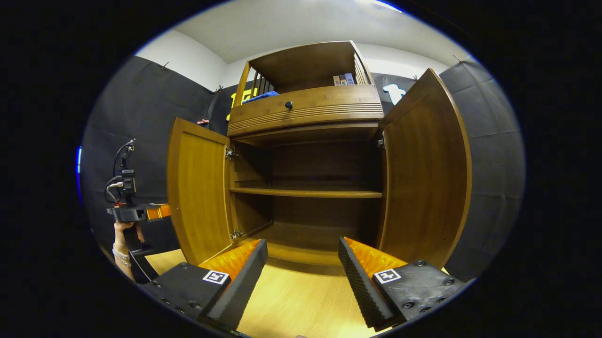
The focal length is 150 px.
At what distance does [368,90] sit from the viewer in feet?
1.25

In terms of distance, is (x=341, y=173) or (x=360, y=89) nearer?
(x=360, y=89)

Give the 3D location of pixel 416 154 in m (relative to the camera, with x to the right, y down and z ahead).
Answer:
(0.200, -0.036, 0.205)

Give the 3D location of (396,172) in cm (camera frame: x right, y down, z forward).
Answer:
(22.1, 0.2, 30.4)

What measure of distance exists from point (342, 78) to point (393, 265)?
0.88 m

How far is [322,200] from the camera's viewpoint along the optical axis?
83.2cm

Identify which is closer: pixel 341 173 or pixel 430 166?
pixel 430 166

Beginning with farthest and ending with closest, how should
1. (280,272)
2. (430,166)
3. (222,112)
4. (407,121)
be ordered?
(222,112) → (280,272) → (407,121) → (430,166)

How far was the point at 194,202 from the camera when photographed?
0.38 metres

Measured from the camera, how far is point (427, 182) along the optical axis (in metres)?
0.17

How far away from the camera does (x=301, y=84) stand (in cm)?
89.4

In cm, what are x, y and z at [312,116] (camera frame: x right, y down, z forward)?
(3.3, -19.6, 43.8)

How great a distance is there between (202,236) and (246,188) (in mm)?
278

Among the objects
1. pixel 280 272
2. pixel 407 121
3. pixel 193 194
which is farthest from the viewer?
pixel 280 272

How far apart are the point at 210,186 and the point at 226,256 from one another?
448mm

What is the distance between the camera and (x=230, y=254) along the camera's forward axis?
101mm

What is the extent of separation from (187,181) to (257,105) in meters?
0.40

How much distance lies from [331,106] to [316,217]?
66.7 centimetres

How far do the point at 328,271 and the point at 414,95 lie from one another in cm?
69.5

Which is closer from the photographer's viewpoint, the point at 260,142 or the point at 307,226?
the point at 260,142

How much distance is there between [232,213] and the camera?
55.1 cm

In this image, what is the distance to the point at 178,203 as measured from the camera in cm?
32.2

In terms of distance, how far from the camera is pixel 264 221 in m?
0.80
